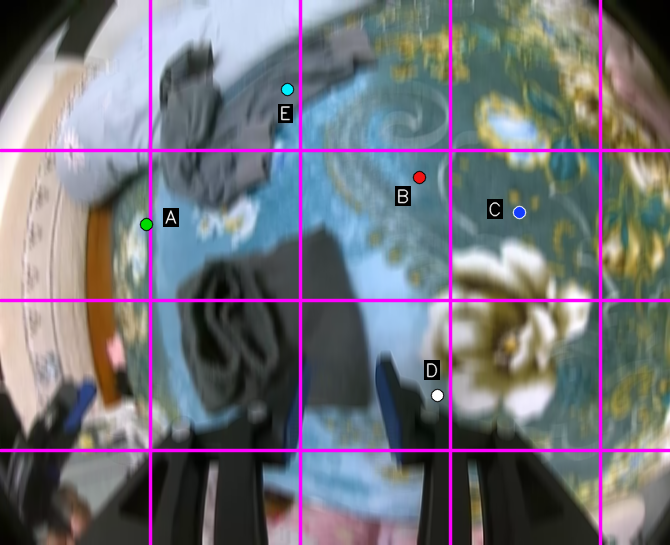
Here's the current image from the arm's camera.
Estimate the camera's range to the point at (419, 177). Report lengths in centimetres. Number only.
22.3
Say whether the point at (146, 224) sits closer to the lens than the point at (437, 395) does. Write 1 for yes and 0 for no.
0
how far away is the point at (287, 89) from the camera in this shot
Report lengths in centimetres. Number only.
28.6
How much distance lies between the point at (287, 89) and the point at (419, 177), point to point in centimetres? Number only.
25.1
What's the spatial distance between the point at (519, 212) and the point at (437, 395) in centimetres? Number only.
18.6
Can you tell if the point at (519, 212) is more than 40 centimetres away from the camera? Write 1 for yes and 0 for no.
0
